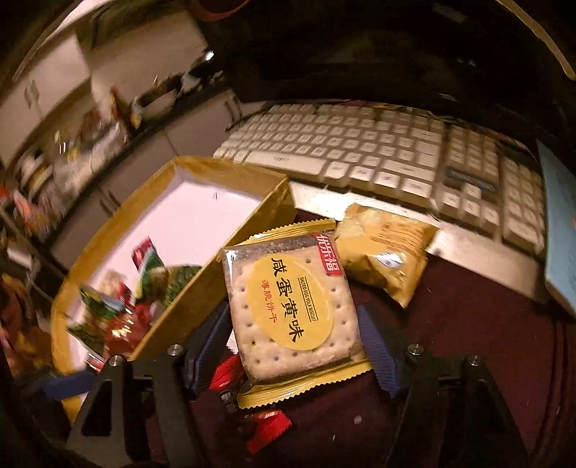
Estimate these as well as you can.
Who's farther from the camera here, the white keyboard seen at (360, 155) or the surface at (324, 386)? Tell me briefly. -> That's the white keyboard seen at (360, 155).
Is it the surface at (412, 75) or the surface at (183, 351) that's farther from the camera? Tell me briefly. -> The surface at (412, 75) is further away.
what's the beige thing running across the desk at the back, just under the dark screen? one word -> Keyboard
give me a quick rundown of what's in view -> A black gripper is at a packet with a yellow label and Chinese writing, above a dark desk. An open box of colourful wrapped snacks is on the left, with a gold wrapped packet to the right and a beige keyboard behind. A dark screen is at the back, and the left background is blurry.
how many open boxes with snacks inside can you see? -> Just one
